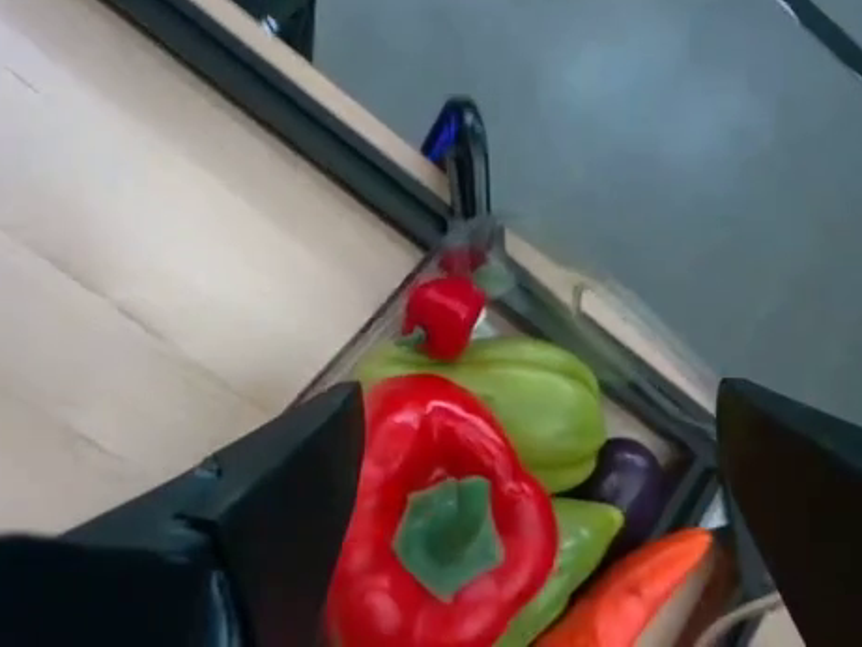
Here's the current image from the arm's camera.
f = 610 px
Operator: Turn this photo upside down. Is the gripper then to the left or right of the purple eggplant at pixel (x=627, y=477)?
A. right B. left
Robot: A
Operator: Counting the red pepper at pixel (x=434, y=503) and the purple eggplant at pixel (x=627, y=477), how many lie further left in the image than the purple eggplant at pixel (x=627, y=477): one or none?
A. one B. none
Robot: A
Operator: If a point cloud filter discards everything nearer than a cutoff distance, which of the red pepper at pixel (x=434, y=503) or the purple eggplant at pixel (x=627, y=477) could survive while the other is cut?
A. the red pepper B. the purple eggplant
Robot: B
